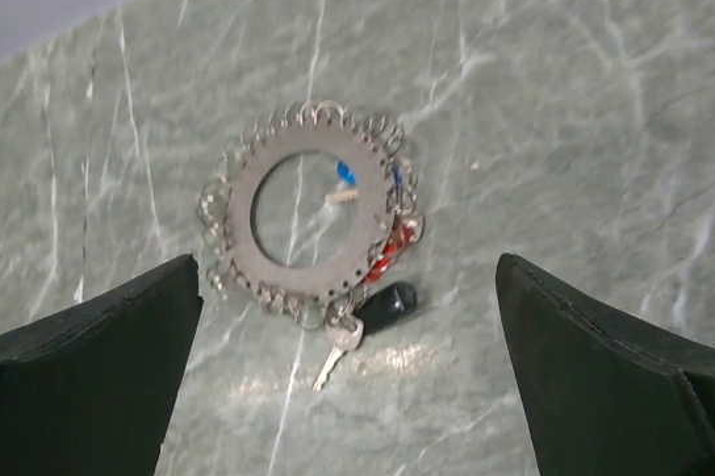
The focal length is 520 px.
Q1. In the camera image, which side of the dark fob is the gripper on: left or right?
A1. left

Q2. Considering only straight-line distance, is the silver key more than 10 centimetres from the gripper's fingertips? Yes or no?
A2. yes

